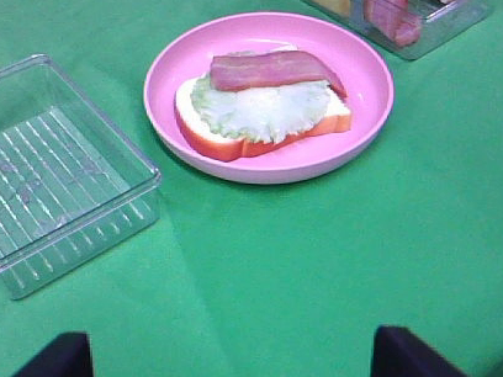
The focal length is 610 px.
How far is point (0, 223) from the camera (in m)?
0.47
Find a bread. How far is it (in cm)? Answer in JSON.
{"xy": [212, 145], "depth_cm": 48.9}
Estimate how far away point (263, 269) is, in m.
0.43
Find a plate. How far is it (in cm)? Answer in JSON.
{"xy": [264, 30], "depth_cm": 58.5}
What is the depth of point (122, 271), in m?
0.43
